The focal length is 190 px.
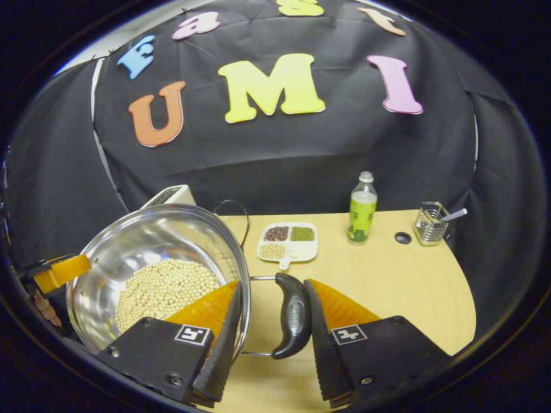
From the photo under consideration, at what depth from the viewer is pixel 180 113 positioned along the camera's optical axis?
568mm

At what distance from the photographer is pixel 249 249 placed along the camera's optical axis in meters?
0.502

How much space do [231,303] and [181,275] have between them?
133mm

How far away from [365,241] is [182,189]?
58.8 cm

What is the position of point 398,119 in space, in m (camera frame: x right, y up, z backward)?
(0.455, 0.366, -0.495)

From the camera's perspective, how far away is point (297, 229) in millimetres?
532

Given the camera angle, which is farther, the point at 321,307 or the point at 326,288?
the point at 326,288

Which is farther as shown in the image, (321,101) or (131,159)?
(131,159)

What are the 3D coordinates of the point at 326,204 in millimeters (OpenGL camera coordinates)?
(204, 10, -723)

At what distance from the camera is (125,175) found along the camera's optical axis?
0.648m

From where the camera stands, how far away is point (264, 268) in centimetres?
43.7

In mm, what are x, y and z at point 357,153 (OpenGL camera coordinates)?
(297, 220, -600)

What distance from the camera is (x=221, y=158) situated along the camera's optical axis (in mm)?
676

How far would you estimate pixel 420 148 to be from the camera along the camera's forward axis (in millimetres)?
525

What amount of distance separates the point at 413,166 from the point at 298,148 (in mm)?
477

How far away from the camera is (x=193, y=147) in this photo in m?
0.654

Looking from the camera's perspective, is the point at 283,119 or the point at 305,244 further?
the point at 283,119

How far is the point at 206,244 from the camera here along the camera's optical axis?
0.205m

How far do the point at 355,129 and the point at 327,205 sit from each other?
354mm

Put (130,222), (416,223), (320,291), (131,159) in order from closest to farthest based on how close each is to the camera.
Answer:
(320,291)
(130,222)
(416,223)
(131,159)

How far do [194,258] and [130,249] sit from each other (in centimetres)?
11.2

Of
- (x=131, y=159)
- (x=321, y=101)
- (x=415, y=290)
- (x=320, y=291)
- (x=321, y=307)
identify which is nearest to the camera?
(x=321, y=307)

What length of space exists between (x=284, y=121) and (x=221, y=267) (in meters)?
0.586
